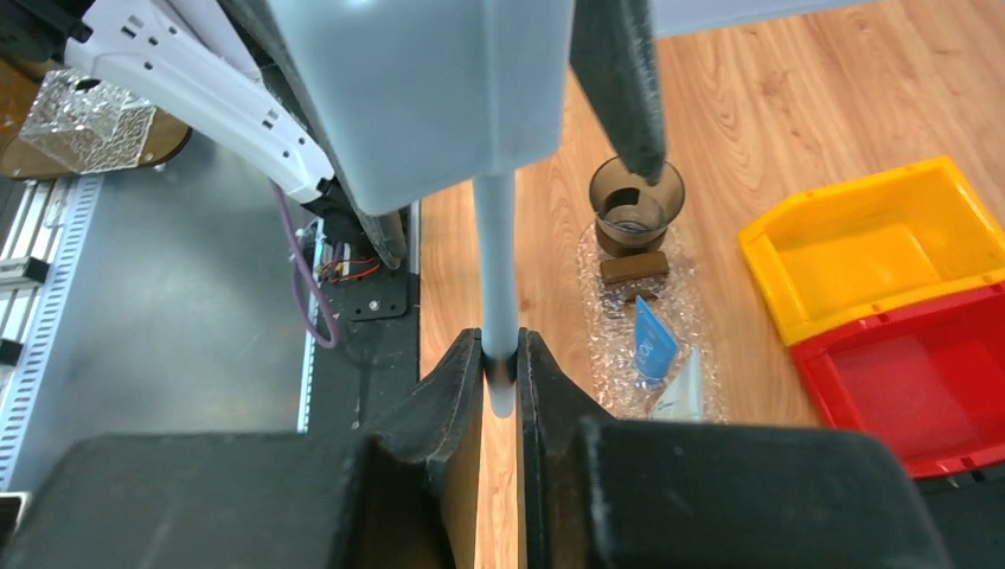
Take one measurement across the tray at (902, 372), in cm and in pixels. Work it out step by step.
Physical size: about 12.3 cm
Opposite edges: (895, 310), (937, 476)
Size in pixels = sqrt((937 - 895)^2 + (476 - 310)^2) = 171 px
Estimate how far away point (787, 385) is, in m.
0.469
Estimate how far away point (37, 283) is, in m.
0.653
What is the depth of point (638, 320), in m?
0.376
